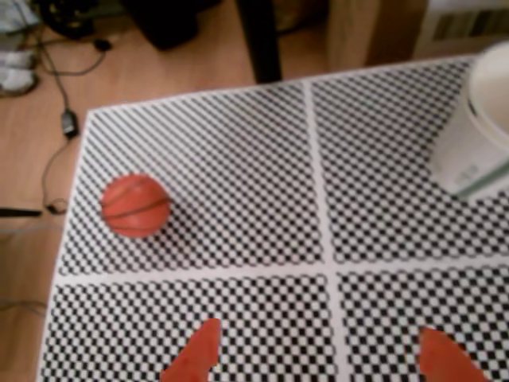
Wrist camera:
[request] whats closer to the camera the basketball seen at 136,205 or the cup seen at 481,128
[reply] It looks like the cup is nearer.
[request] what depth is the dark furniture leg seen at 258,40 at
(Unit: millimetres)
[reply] Around 279 mm.
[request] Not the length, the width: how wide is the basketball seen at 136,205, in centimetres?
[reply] Best guess: 5.5 cm.
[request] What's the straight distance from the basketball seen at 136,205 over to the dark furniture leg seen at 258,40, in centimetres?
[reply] That's roughly 20.0 cm.
